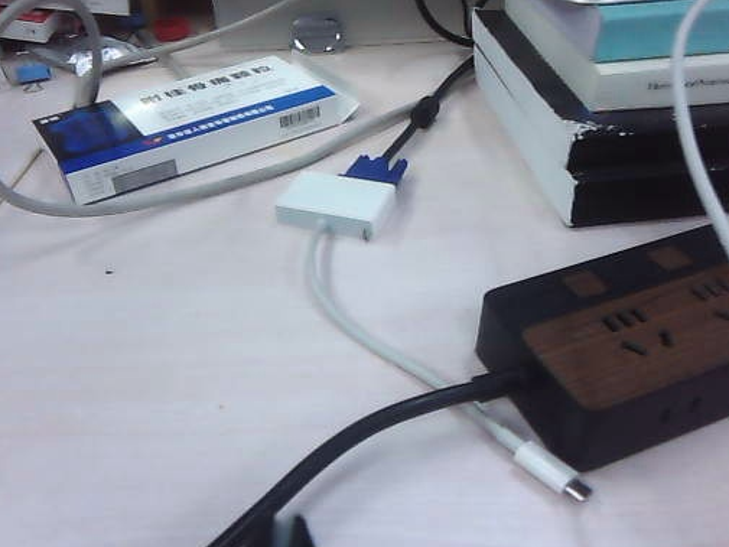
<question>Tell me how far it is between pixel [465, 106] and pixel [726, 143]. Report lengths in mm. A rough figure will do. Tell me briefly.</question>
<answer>Roughly 183 mm.</answer>
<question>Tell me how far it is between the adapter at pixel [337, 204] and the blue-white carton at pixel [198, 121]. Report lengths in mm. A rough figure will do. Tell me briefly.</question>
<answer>Roughly 131 mm.</answer>
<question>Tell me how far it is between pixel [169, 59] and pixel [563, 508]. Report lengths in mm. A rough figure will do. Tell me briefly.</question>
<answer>Roughly 495 mm.</answer>
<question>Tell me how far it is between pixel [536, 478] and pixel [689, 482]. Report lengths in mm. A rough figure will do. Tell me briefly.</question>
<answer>Roughly 52 mm.</answer>
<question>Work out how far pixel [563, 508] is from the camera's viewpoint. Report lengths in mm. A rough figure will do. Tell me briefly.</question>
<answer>About 226 mm.</answer>
